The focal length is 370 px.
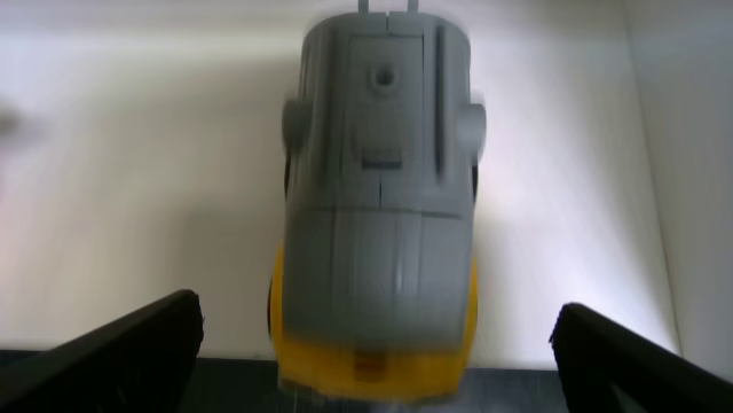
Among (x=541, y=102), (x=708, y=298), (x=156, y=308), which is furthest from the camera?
(x=541, y=102)

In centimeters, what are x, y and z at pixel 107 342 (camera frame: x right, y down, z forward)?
(-4.7, 2.5, 6.8)

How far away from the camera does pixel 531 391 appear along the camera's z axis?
125 mm

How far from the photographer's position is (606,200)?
0.14 meters

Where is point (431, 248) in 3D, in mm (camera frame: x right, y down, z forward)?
(14, 8, 71)

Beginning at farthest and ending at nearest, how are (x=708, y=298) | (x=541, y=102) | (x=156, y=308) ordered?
1. (x=541, y=102)
2. (x=708, y=298)
3. (x=156, y=308)

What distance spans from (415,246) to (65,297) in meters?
0.14

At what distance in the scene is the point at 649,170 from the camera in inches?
5.60

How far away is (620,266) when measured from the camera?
132 millimetres

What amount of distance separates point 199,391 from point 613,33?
0.22 meters

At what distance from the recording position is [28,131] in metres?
0.15

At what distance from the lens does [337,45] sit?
0.08 metres

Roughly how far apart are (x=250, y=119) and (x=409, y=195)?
10.1cm

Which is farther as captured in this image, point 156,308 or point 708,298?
point 708,298

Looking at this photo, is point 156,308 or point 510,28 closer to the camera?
point 156,308

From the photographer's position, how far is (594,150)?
5.69 inches

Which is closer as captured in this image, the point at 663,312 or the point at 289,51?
the point at 663,312

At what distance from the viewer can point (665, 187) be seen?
0.452ft

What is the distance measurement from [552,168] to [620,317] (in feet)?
0.19

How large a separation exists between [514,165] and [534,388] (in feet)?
0.26

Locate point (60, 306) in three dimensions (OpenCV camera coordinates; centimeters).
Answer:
(-10.9, 3.6, 13.4)

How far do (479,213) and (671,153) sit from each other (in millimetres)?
74

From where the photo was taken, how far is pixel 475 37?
0.522ft
